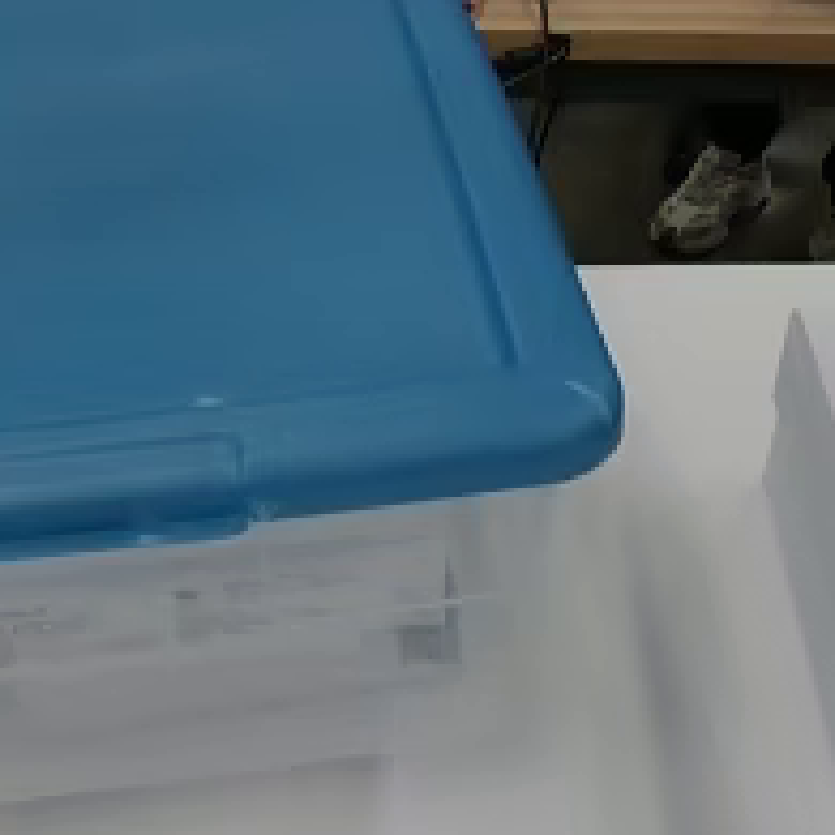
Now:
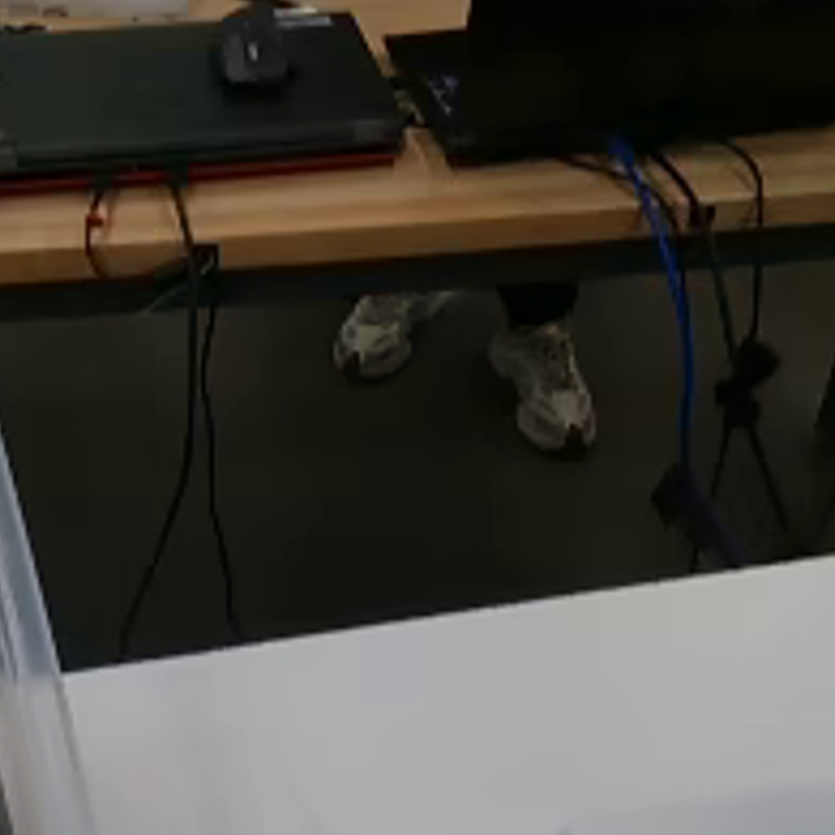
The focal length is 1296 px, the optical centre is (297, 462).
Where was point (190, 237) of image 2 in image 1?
[547, 28]
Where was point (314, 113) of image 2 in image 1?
out of view
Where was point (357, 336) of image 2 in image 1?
[676, 212]
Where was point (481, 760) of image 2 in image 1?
[739, 357]
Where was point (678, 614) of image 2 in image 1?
out of view
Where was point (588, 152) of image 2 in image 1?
out of view
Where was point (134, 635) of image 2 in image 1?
hidden
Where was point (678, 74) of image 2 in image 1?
out of view
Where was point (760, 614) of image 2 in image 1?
out of view
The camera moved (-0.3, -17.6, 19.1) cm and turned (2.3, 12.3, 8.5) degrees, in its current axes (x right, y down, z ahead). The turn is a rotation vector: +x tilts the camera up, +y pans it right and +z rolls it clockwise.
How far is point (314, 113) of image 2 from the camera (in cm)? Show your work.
Match in image 1: out of view, so can't triangulate
Depth by eye ~ 108.8 cm
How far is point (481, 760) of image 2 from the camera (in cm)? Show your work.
Match in image 1: (739, 357)
Lens distortion: small
With the camera's turn undone = (739, 357) rotated by (-2.3, -12.3, -8.5) degrees = (430, 372)
Parallax in y = 372 - 760 = -388 px
Pixels from centre = 372 - 462 = -90 px
Depth = (focal length * move down - pixels from centre * move ahead) / parallax = (1296 * (-17.6) - (-90) * 19.1) / (-388) = (-22809.6 - (-1719)) / (-388) = -21090.6 / (-388) = 54.4 cm
